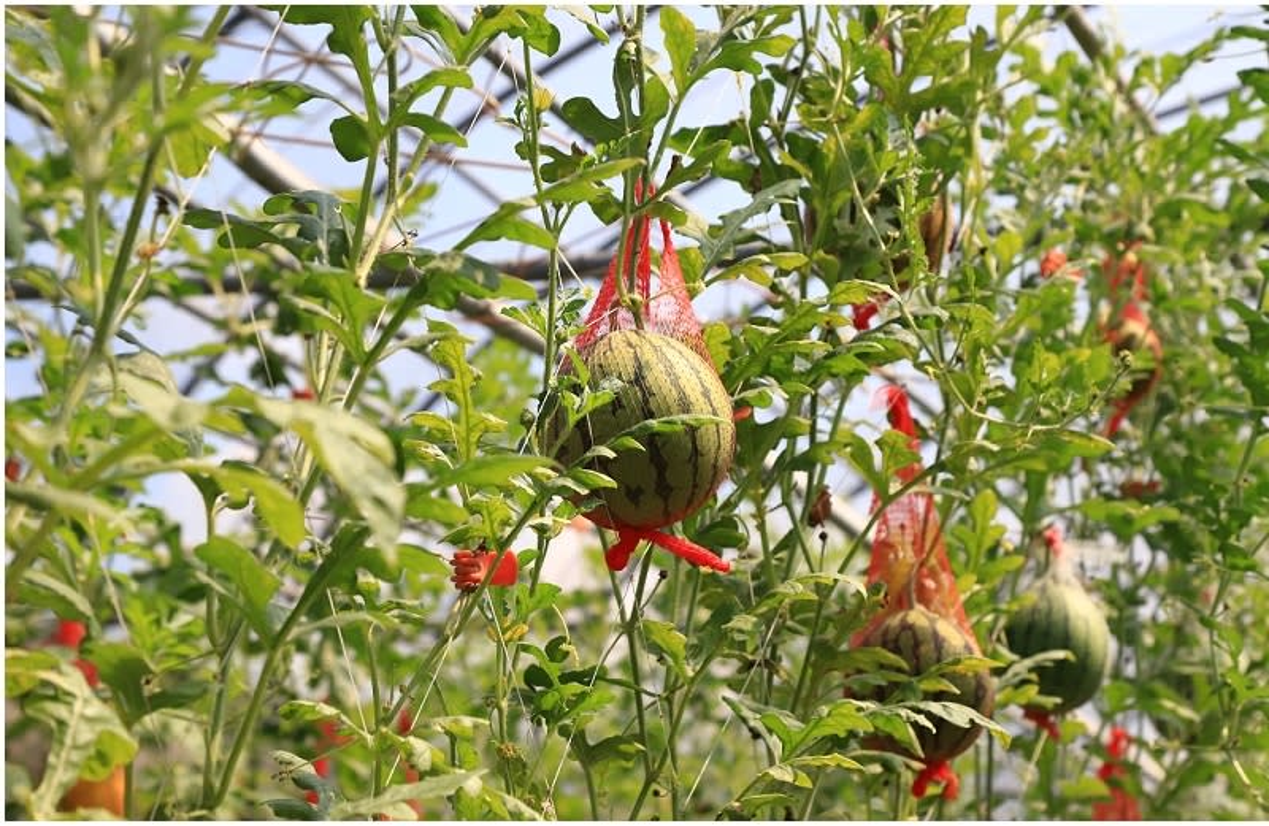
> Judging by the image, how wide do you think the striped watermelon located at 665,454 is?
17 cm
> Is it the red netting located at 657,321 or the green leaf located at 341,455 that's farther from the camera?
the red netting
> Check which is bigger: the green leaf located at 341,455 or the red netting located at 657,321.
the red netting
